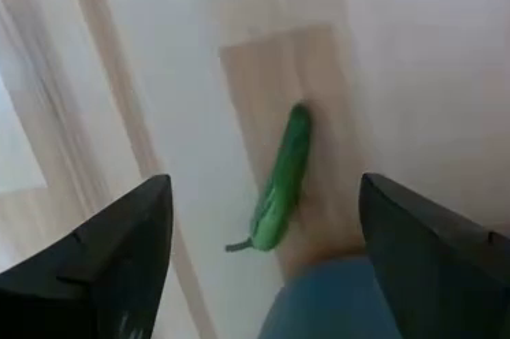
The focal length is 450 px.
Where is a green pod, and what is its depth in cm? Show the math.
Pixel: (280, 181)
Opposite edges: (252, 248), (313, 119)
Span in pixels = sqrt((313 - 252)^2 + (248 - 119)^2) = 143 px
Physical span: about 5.1 cm
Depth = focal length * physical span / span in pixels = 450 * 5.1 / 143 = 16.0 cm
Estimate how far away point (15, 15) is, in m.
0.161
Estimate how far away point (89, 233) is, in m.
0.074
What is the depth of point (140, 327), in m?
0.080
